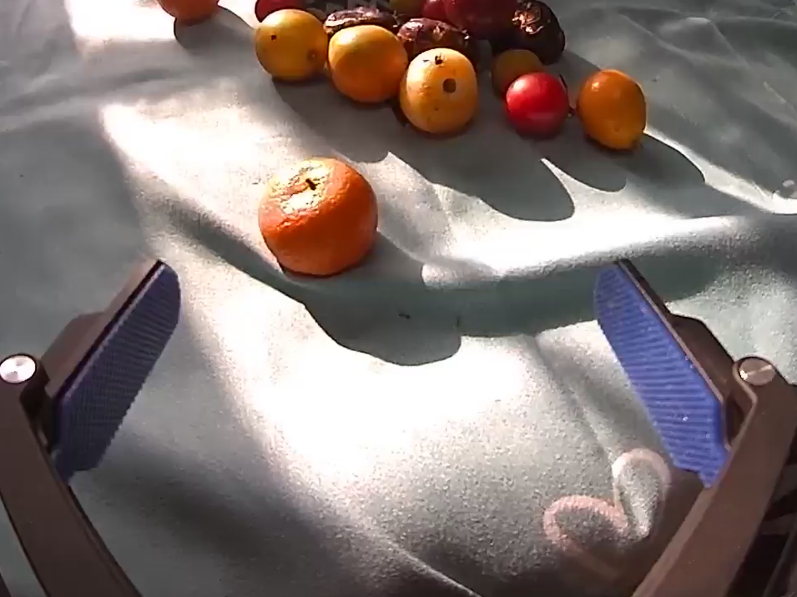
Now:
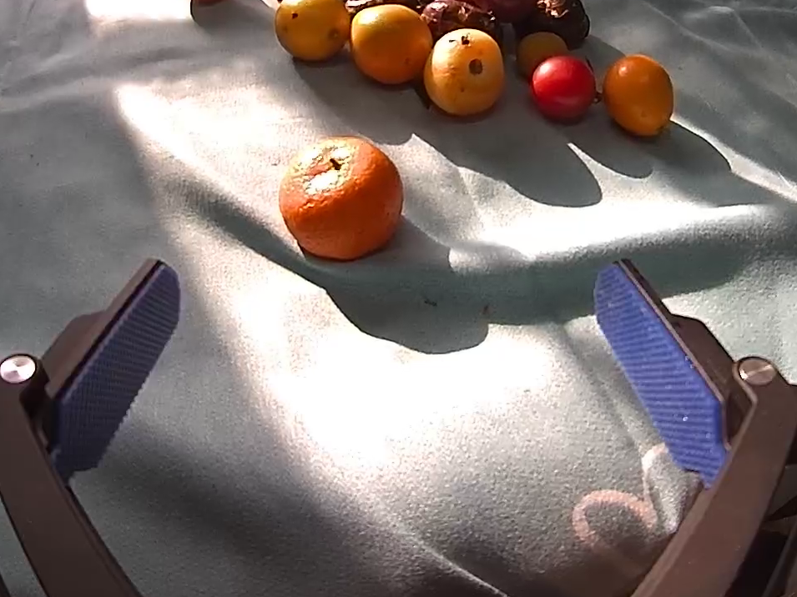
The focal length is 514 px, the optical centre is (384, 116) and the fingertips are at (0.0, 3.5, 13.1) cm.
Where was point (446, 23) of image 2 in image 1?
[421, 42]
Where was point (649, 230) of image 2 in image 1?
[620, 243]
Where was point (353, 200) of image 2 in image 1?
[328, 219]
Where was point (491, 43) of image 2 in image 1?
[464, 62]
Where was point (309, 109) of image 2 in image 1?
[288, 129]
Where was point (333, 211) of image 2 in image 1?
[309, 229]
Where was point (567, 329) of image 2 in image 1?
[537, 340]
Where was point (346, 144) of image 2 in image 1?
[322, 164]
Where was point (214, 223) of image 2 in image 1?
[197, 241]
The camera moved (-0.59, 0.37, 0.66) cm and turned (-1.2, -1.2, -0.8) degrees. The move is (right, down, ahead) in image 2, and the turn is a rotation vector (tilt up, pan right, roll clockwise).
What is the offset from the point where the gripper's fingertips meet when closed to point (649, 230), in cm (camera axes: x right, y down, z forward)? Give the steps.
Match in image 1: (620, 243)
Lens distortion: too large to triangulate
Depth ≈ 16.7 cm
Right of the camera ≈ 9.7 cm
Down from the camera ≈ 4.2 cm
From the fingertips = (right, down, depth) − fingertips = (9.7, 4.2, 16.7) − (0.0, 3.5, 13.1) = (9.7, 0.7, 3.6) cm
Is that point where the fingertips would close? no
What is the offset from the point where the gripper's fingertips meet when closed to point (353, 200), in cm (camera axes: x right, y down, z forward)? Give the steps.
Match in image 1: (328, 219)
Lens distortion: too large to triangulate
Depth ≈ 16.7 cm
Right of the camera = (x − centre x) × depth / focal length = (353 − 384) × 16.7 / 514 = -1.0 cm
Down from the camera = (y − centre y) × depth / focal length = (200 − 116) × 16.7 / 514 = 2.7 cm
From the fingertips = (right, down, depth) − fingertips = (-1.0, 2.7, 16.7) − (0.0, 3.5, 13.1) = (-1.0, -0.8, 3.6) cm
Is that point where the fingertips would close? no
